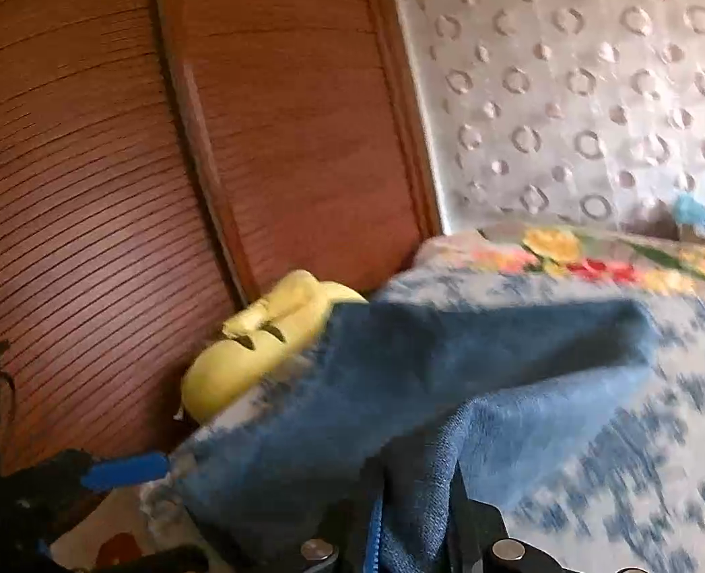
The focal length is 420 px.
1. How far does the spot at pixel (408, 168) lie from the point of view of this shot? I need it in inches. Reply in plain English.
The depth of the spot at pixel (408, 168) is 52.4 inches.
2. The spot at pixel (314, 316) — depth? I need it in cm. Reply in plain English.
The distance from the camera to the spot at pixel (314, 316) is 77.6 centimeters.
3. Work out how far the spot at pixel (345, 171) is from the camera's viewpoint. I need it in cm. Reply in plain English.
The spot at pixel (345, 171) has a depth from the camera of 113.5 centimeters.
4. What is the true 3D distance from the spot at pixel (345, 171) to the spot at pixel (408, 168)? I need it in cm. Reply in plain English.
The 3D distance between the spot at pixel (345, 171) and the spot at pixel (408, 168) comes to 28.7 centimeters.
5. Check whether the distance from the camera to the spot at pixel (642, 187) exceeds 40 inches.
yes
